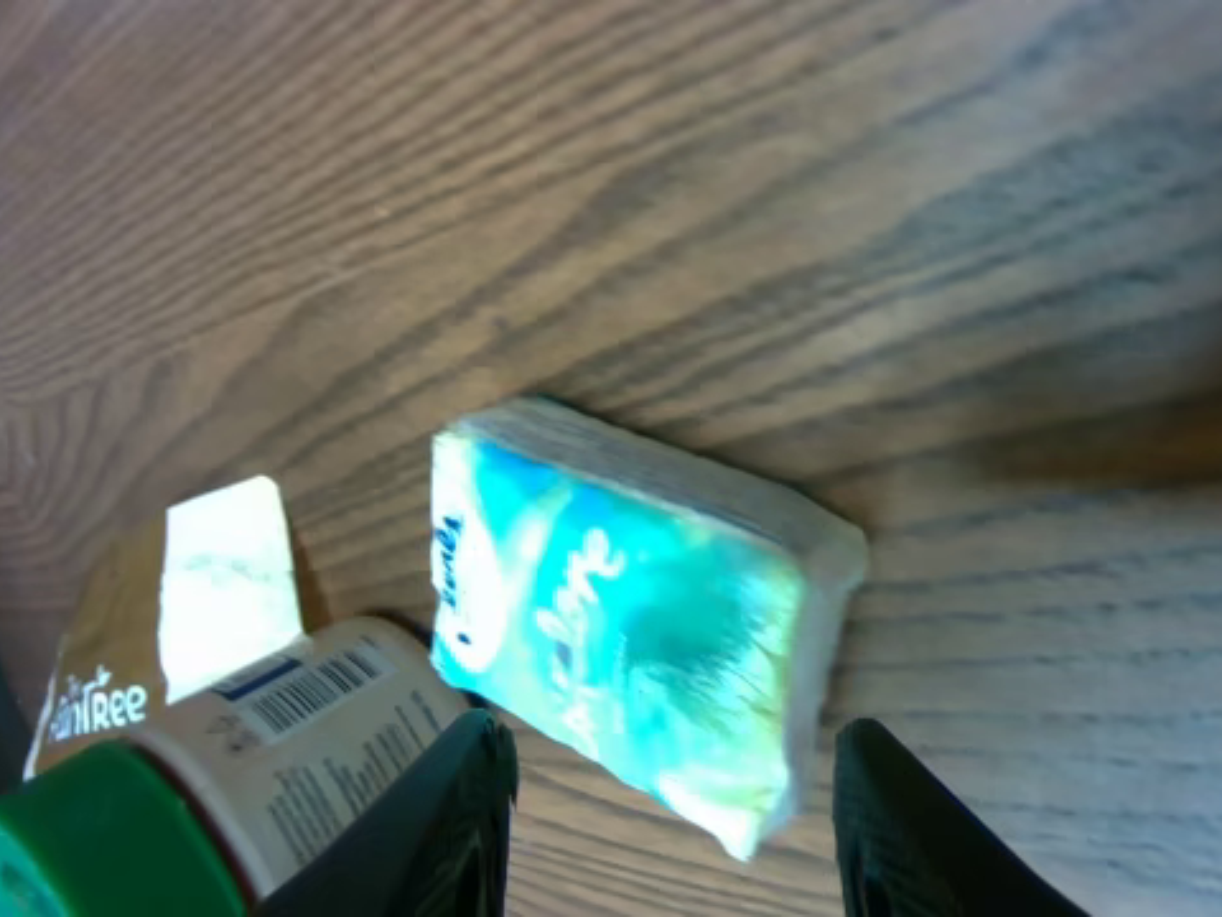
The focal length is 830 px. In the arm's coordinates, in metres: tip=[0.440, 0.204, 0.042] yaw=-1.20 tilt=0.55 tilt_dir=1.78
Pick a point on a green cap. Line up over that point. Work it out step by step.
Green cap: at (85, 844)
Going straight down, the gripper lands at: (774, 668)
Offset right in the picture ≈ -0.104 m
Offset up in the picture ≈ -0.045 m
Picture right, in the arm's axes = (cos(yaw), sin(yaw)) = (cos(-1.20), sin(-1.20)) = (0.362, -0.932)
Picture up, in the arm's axes = (-sin(yaw), cos(yaw)) = (0.932, 0.362)
Move = offset right * picture right + offset up * picture up = -0.104 * (0.362, -0.932) + (-0.045) * (0.932, 0.362) = (-0.080, 0.081) m
Target = tip + move = (0.440, 0.204) + (-0.080, 0.081) = (0.360, 0.285) m
Length of the move = sqrt((-0.080)^2 + 0.081^2) = 0.114 m
Lined up before moving (within 0.02 m)? 0.114 >= 0.02, so no
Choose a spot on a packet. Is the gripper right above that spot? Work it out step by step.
Packet: at (645, 574)
Going straight down, the gripper lands at: (774, 668)
Offset right in the picture ≈ -0.021 m
Offset up in the picture ≈ 0.008 m
Picture right, in the arm's axes = (cos(yaw), sin(yaw)) = (cos(-1.20), sin(-1.20)) = (0.362, -0.932)
Picture up, in the arm's axes = (-sin(yaw), cos(yaw)) = (0.932, 0.362)
Move = offset right * picture right + offset up * picture up = -0.021 * (0.362, -0.932) + 0.008 * (0.932, 0.362) = (0.000, 0.022) m
Target = tip + move = (0.440, 0.204) + (0.000, 0.022) = (0.440, 0.226) m
Length of the move = sqrt(0.000^2 + 0.022^2) = 0.022 m
Lined up (within 0.02 m)? 0.022 >= 0.02, so no
